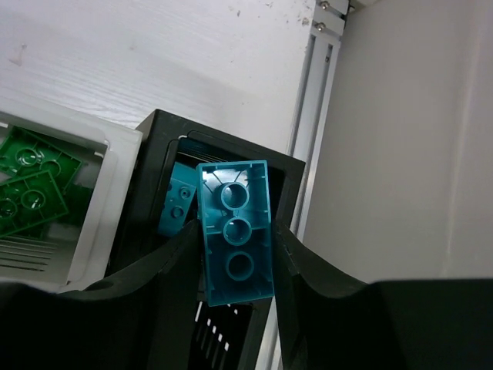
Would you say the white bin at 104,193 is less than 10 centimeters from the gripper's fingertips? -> yes
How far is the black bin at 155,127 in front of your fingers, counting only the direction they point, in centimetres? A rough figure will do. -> Roughly 5 centimeters.
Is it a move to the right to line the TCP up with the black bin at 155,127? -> no
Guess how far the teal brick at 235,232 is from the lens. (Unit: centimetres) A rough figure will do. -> The camera is 14 centimeters from the teal brick at 235,232.
